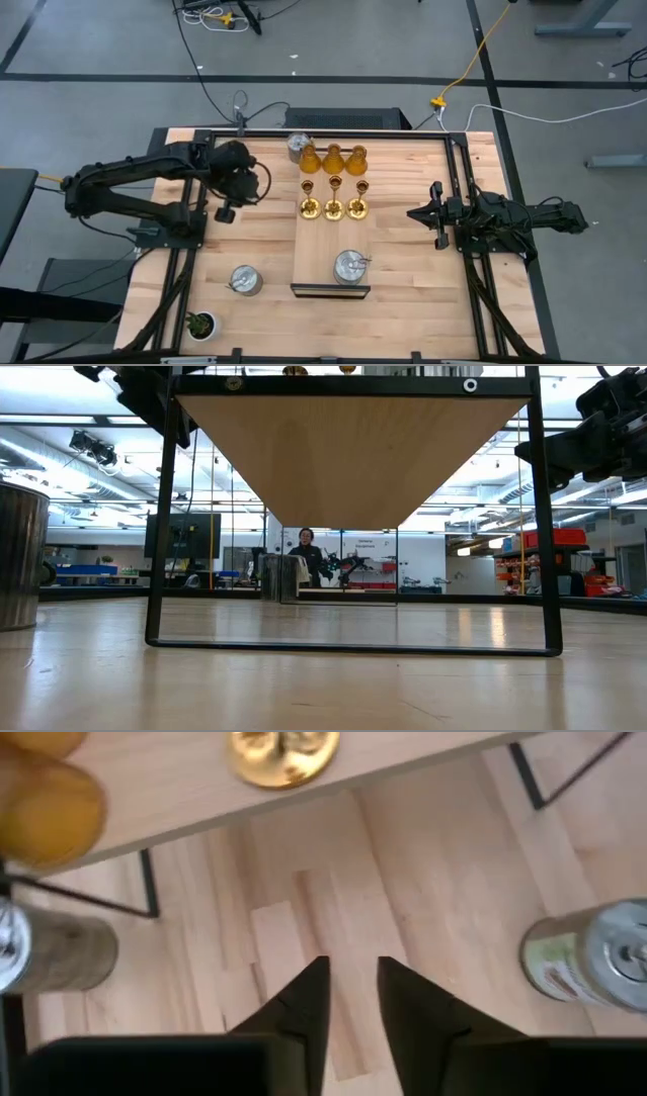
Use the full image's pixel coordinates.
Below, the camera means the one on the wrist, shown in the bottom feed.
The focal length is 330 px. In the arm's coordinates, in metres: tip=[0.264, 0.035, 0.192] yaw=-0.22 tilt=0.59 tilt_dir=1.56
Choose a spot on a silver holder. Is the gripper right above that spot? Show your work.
Silver holder: pixel (596, 965)
Spot straight below the gripper: (367, 985)
Gap right in the image ~ 0.153 m
Gap up in the image ~ 0.011 m
Image right, in the arm's axes = (cos(yaw), sin(yaw)) = (cos(-0.22), sin(-0.22)) = (0.976, -0.218)
Image up, in the arm's axes = (-sin(yaw), cos(yaw)) = (0.218, 0.976)
Move = gap right * image right + gap up * image up = 0.153 * (0.976, -0.218) + 0.011 * (0.218, 0.976) = (0.152, -0.023) m
Target = tip + move = (0.264, 0.035) + (0.152, -0.023) = (0.416, 0.012) m
Distance to move = sqrt(0.152**2 + (-0.023)**2) = 0.154 m
Lined up (within 0.02 m)? 0.154 >= 0.02, so no
